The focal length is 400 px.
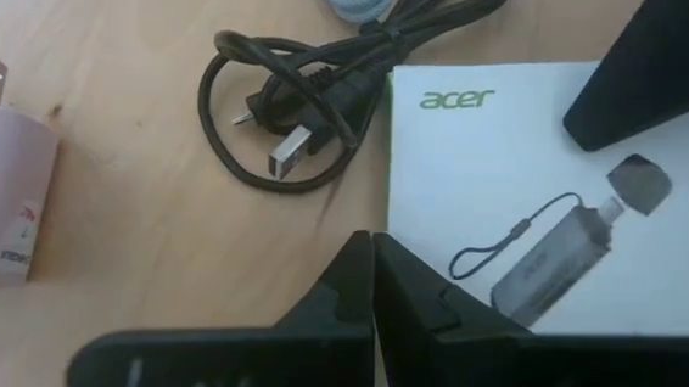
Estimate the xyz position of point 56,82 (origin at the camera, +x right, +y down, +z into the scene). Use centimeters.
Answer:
(-8.3, -3.2, 11.2)

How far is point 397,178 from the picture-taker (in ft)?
0.38

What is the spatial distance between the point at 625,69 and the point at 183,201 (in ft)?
0.40

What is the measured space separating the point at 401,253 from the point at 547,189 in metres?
0.06

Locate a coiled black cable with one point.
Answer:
[278,113]

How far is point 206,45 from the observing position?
11.9 centimetres

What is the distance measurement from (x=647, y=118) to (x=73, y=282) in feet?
0.51

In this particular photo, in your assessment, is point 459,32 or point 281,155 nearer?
point 281,155

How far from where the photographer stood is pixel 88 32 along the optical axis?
0.12 m

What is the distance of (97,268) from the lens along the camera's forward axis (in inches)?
4.18

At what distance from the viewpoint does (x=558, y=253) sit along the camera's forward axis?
0.12 metres

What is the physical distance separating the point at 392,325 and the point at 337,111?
59 mm

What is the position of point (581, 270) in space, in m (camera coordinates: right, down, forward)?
(0.068, 0.022, 0.115)

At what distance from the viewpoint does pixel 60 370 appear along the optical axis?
0.331 ft

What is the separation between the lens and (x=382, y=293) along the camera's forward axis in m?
0.08

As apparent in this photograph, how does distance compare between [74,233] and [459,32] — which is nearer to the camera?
[74,233]

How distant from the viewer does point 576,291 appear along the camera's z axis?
114 mm
